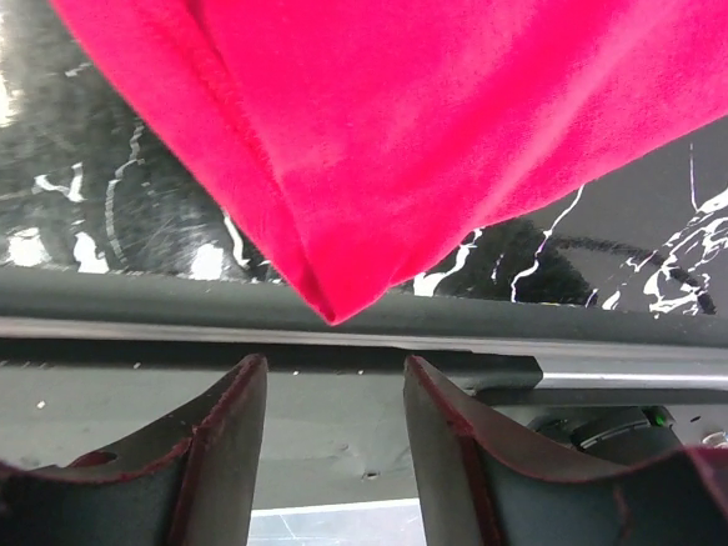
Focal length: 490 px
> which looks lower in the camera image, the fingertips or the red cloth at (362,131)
the fingertips
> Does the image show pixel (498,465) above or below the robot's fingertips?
below
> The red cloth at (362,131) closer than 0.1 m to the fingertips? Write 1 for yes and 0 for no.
1
